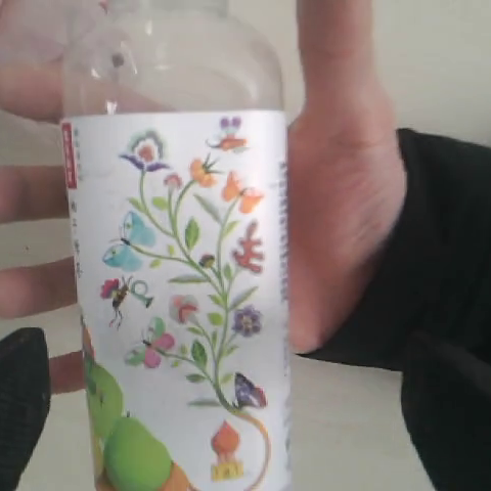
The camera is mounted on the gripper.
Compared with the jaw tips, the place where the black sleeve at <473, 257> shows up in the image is higher.
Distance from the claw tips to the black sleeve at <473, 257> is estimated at 90 millimetres.
